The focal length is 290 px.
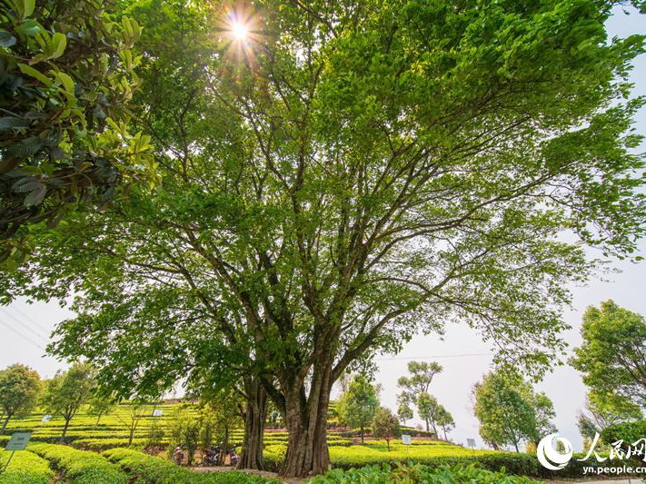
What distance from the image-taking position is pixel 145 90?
5855 mm

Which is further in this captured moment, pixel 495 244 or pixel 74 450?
pixel 74 450

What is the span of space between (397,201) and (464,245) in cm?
317

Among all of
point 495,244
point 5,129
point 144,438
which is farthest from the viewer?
point 144,438

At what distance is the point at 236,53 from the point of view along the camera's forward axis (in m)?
5.92

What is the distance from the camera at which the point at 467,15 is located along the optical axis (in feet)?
12.0

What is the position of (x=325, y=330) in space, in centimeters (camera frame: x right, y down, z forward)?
(7, 247, 816)

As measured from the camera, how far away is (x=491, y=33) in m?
3.47

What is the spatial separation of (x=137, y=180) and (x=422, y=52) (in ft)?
16.9

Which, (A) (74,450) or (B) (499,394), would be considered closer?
(A) (74,450)

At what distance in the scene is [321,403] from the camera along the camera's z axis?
8.34 m

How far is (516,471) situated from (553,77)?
19.3 m

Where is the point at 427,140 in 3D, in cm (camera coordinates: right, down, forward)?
(159, -155, 446)

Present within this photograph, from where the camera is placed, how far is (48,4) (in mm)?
1295

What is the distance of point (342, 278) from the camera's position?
7696 millimetres

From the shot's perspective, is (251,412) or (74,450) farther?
(74,450)

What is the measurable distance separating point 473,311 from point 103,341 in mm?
10064

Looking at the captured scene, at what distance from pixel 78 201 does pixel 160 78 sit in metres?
5.53

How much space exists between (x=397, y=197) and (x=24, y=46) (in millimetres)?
7274

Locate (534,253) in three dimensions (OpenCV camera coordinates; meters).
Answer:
(5.96, 0.33, 8.24)

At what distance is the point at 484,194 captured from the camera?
7.78m

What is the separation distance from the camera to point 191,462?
62.1 ft

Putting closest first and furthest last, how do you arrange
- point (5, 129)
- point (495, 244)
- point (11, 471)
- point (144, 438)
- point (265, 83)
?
1. point (5, 129)
2. point (265, 83)
3. point (495, 244)
4. point (11, 471)
5. point (144, 438)
